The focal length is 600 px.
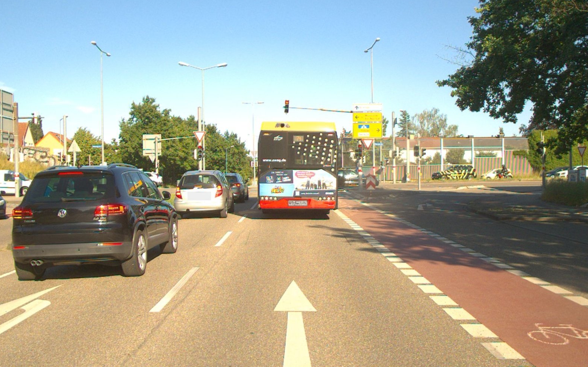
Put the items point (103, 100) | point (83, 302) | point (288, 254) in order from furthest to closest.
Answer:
point (103, 100)
point (288, 254)
point (83, 302)

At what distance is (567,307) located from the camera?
7033 mm

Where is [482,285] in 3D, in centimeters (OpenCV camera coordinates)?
(262, 136, 836)

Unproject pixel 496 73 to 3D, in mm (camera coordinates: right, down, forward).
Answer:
(7221, -3746, 21328)

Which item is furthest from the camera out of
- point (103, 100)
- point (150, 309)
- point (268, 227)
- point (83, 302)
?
point (103, 100)

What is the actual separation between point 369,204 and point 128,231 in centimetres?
2018

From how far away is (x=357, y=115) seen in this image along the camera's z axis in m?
40.5

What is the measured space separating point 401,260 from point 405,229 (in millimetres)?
5769

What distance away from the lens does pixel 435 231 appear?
1578 cm

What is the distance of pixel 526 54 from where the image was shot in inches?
792

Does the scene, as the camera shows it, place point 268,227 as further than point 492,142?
No

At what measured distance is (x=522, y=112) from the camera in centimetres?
2430

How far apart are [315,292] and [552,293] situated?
3.14 metres

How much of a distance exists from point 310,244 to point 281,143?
6301 mm

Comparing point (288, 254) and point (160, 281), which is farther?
point (288, 254)

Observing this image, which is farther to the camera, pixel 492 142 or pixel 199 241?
pixel 492 142

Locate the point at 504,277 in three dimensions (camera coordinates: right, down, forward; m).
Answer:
(3.14, 1.34, 8.94)

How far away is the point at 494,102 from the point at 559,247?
12480mm

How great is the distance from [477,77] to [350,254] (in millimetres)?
13955

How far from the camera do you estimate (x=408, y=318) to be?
649 centimetres

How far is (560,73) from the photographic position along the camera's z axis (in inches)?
860

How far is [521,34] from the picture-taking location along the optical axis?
2161cm

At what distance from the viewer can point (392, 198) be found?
32705 mm
